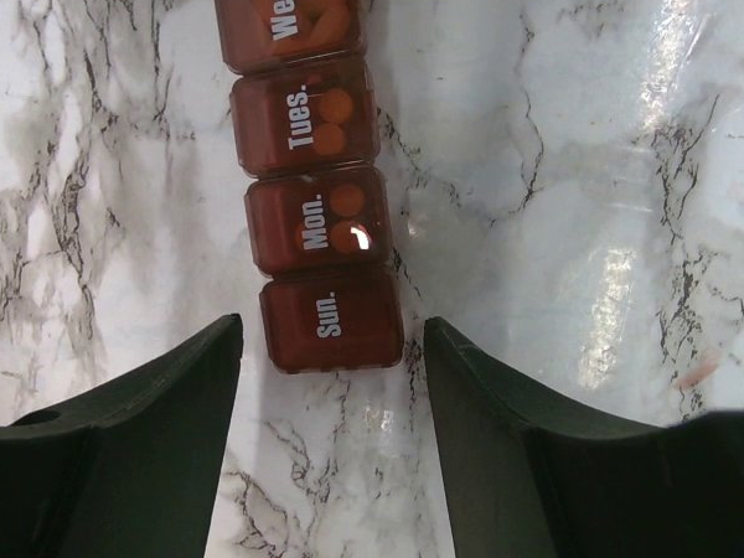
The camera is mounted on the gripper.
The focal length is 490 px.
<question>can u tell if the pill box @ 284,13 is left or right of gripper
(a) left (b) right</question>
<answer>a</answer>
<question>Tell me whether the jaws would still fall short of the pill box @ 284,13 once pushed 2.6 cm along their axis.
(a) Yes (b) No</question>
<answer>a</answer>
<question>Along the approach vector, what's the offset from the TCP to the pill organizer @ 304,110?
(a) 3.6 cm (b) 5.7 cm (c) 9.3 cm</question>
<answer>a</answer>
<question>how far sideways is the pill organizer @ 304,110 from the tool tip
In centimetres, please.</question>
<answer>0.7 cm left</answer>
